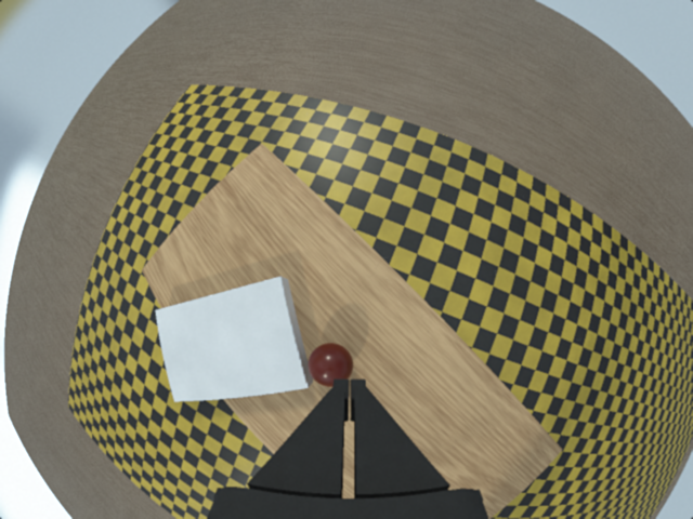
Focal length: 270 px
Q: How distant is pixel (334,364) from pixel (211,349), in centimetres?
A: 13.3 cm
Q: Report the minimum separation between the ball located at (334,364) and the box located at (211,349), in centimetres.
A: 0.5 cm
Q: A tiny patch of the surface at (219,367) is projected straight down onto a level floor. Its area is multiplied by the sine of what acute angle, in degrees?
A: 90°
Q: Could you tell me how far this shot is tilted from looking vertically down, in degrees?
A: 12°
